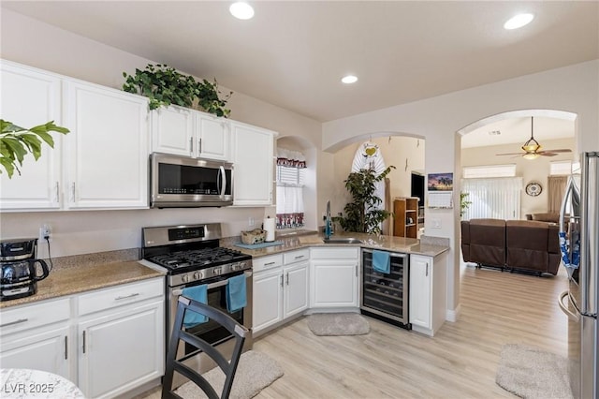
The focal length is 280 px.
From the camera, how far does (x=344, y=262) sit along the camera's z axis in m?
3.60

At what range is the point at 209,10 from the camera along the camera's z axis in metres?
1.95

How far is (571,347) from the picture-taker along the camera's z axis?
2.14m

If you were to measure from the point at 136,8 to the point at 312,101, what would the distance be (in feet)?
7.31

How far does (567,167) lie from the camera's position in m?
7.90

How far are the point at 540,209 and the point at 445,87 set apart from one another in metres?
7.34

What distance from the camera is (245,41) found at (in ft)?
7.67

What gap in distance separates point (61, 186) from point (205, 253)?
1275 millimetres

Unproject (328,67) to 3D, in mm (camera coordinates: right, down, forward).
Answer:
(281, -1293, 2801)

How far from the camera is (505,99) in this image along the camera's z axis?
3.10 m

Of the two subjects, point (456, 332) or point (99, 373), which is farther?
point (456, 332)

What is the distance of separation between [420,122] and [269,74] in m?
2.08

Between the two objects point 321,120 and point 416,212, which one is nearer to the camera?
point 321,120

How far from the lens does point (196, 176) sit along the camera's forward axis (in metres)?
2.66

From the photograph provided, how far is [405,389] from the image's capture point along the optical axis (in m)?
2.25

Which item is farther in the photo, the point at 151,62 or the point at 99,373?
the point at 151,62

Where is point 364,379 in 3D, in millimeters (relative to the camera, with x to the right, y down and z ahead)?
(539, 1493, 2361)

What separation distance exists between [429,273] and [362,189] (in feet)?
6.85

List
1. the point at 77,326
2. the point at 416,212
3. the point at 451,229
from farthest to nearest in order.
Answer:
the point at 416,212 > the point at 451,229 > the point at 77,326

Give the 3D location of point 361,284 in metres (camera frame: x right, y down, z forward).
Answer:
(0.79, 1.08, 3.63)

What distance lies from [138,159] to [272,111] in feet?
6.74

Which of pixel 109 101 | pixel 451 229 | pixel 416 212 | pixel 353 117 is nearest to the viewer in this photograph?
pixel 109 101

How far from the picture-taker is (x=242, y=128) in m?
3.09
